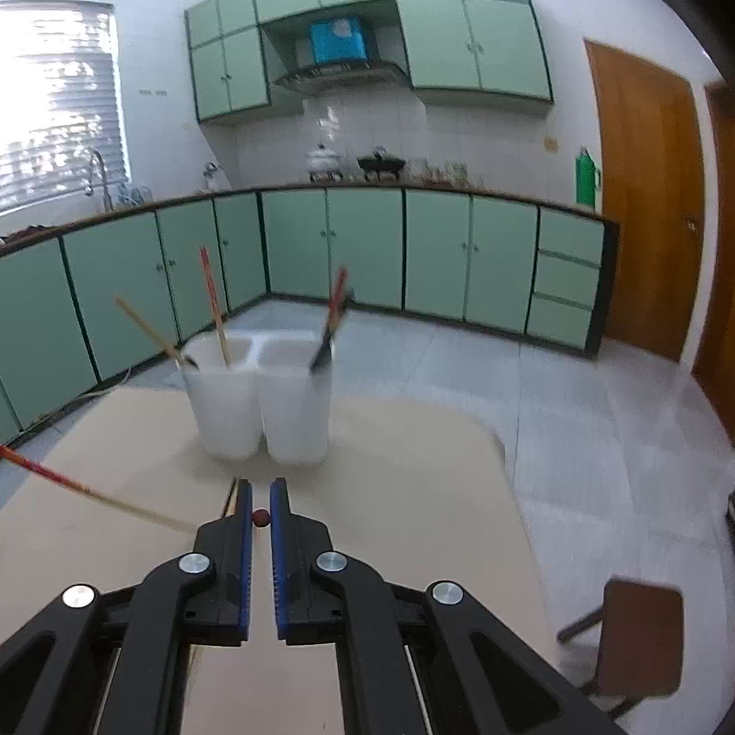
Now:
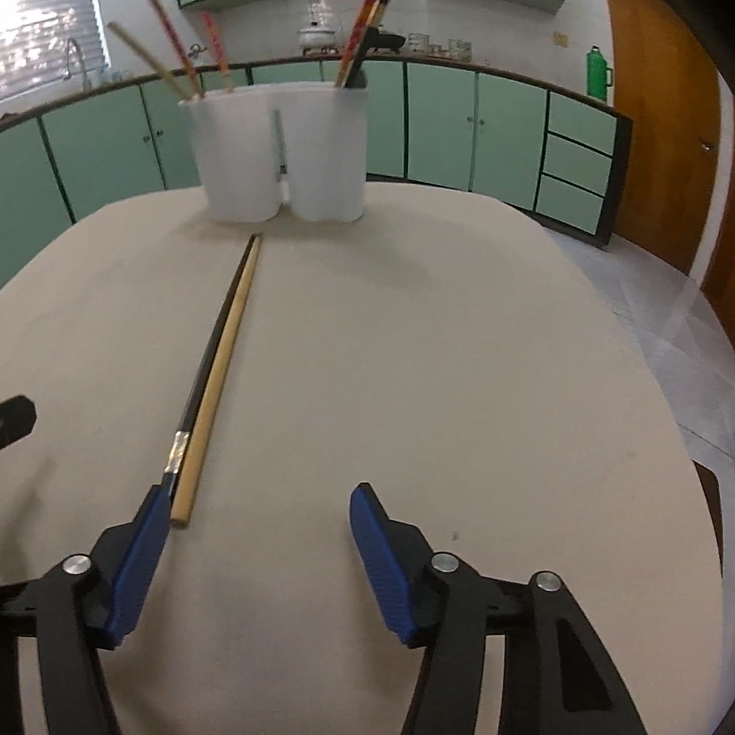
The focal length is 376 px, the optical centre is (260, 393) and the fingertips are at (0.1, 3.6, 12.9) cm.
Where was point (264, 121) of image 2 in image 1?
[246, 395]
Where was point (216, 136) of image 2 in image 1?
[205, 400]
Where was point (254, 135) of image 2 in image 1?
[238, 403]
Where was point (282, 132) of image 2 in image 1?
[261, 401]
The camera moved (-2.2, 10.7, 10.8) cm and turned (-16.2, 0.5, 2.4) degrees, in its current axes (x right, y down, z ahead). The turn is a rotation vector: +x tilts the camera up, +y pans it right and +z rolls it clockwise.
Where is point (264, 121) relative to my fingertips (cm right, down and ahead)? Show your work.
Match in image 1: (246, 395)
Lens distortion: too large to triangulate
Depth ≈ 23.1 cm
Right of the camera ≈ 0.3 cm
Down from the camera ≈ -20.7 cm
From the fingertips = (right, down, depth) - fingertips = (0.3, -20.7, 23.1) - (0.1, 3.6, 12.9) = (0.2, -24.3, 10.2) cm
Between the fingers? no
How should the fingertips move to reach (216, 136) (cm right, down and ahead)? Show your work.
Match in image 1: (205, 400)
Lens distortion: too large to triangulate
Depth ≈ 24.1 cm
Right of the camera ≈ -3.4 cm
Down from the camera ≈ -20.0 cm
From the fingertips = (right, down, depth) - fingertips = (-3.4, -20.0, 24.1) - (0.1, 3.6, 12.9) = (-3.5, -23.6, 11.2) cm
Between the fingers? no
